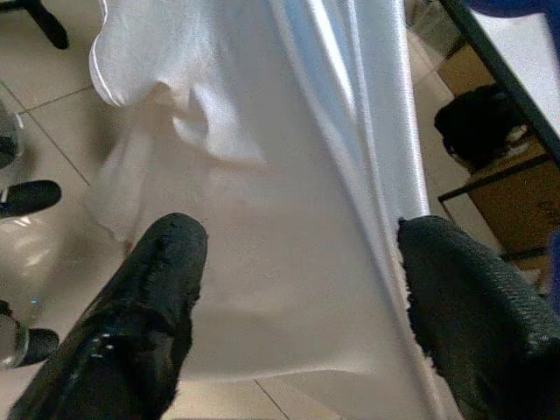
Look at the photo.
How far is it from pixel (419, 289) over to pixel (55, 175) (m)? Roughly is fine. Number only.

0.88

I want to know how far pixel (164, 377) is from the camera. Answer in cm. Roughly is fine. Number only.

6

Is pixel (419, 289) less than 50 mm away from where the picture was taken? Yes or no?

no

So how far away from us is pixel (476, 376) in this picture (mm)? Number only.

64

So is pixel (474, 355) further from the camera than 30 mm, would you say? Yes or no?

yes

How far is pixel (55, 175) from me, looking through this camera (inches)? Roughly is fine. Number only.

31

